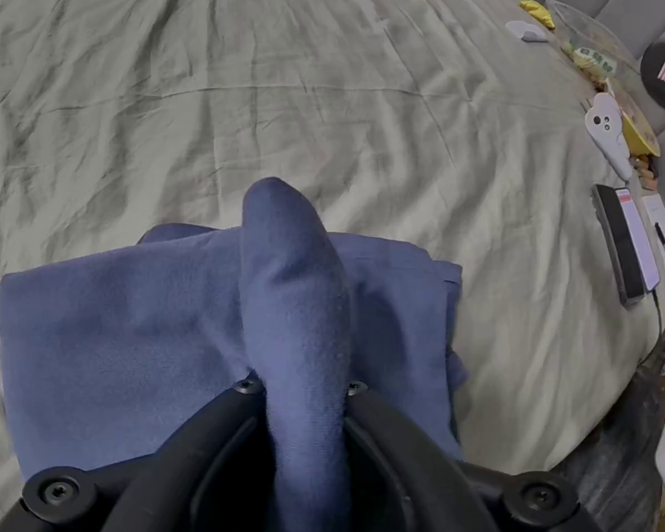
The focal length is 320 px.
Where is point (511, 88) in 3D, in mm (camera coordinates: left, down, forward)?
(-250, -231, 343)

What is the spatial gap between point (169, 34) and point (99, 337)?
0.28m

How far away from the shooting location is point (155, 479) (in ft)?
0.16

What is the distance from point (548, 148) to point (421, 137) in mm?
206

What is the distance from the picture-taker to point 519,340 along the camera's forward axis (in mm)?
229

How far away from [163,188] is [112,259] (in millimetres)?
71

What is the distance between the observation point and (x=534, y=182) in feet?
0.95

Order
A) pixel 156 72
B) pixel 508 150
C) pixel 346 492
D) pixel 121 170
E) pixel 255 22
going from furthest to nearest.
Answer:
1. pixel 508 150
2. pixel 255 22
3. pixel 156 72
4. pixel 121 170
5. pixel 346 492

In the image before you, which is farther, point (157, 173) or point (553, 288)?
point (553, 288)

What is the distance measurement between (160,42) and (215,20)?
0.07 metres

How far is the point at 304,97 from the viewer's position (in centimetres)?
23.7

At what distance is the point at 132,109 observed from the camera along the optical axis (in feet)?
0.62

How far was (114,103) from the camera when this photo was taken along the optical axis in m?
0.19

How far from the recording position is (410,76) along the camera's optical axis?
28.5 centimetres

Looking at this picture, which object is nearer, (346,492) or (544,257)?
(346,492)

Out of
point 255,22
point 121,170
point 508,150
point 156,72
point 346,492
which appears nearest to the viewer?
point 346,492

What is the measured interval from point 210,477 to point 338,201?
0.19 meters

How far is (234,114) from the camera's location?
21.4cm

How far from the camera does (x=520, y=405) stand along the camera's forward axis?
21.4cm

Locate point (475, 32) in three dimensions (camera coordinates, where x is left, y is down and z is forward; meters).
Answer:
(-0.237, -0.356, 0.375)

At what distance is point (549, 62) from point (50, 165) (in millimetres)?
759

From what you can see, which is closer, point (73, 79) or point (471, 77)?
point (73, 79)

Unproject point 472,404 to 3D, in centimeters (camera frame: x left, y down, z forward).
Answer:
(-10.1, 10.1, 20.4)
